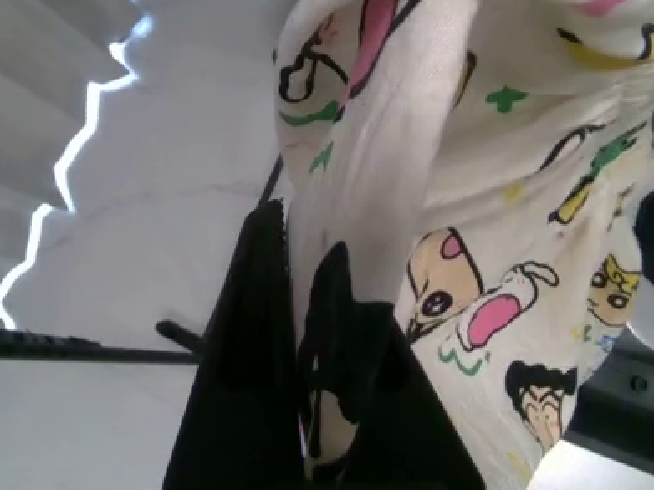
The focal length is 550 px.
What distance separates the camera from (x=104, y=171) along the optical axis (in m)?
1.441

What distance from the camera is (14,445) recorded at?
1314mm

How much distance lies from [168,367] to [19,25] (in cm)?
90.8

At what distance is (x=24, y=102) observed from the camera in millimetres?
1331

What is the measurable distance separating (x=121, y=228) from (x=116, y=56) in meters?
0.536

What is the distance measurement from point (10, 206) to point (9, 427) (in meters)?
0.597

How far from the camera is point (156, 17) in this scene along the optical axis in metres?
1.519

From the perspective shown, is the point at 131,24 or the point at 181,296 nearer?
the point at 181,296

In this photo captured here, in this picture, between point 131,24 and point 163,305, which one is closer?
point 163,305

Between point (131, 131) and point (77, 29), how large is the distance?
30.4 cm

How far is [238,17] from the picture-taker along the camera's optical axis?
144.8 cm

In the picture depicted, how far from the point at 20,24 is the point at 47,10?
0.255 ft

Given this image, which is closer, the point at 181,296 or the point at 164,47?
the point at 181,296

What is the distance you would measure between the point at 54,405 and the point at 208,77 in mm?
952

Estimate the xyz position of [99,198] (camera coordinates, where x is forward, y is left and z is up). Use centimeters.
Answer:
(142.3, 62.5, 12.9)

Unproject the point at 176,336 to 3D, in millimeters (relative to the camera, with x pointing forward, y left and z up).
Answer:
(1238, 351, -215)

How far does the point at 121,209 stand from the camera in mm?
1397

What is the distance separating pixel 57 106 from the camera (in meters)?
1.439

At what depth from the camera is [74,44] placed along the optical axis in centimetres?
137.2

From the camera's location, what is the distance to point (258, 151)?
4.374ft

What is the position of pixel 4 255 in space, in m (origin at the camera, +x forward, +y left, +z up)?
(1.434, 0.920, -0.030)
